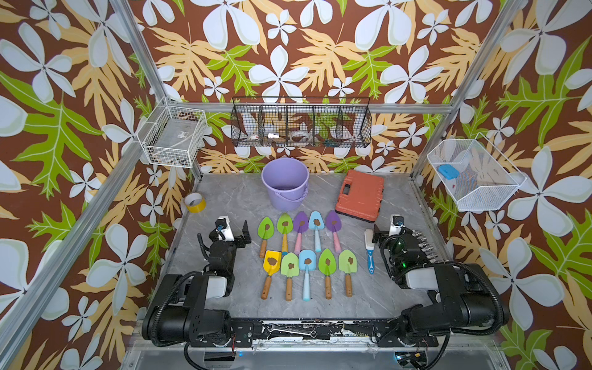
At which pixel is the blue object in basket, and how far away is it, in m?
(448, 170), 0.874 m
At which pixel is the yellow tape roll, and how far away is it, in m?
(195, 203), 1.108 m
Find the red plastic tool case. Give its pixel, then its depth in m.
(360, 196), 1.059 m
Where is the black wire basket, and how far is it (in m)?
(337, 122), 0.981 m
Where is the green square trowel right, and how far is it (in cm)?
(347, 262), 91.8 cm
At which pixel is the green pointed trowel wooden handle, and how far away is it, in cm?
(327, 263), 91.2 cm
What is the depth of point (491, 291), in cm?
43.6
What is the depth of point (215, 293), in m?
0.610
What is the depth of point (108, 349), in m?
0.658
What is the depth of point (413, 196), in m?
1.163
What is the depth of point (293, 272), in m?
0.888
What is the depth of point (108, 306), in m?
0.661
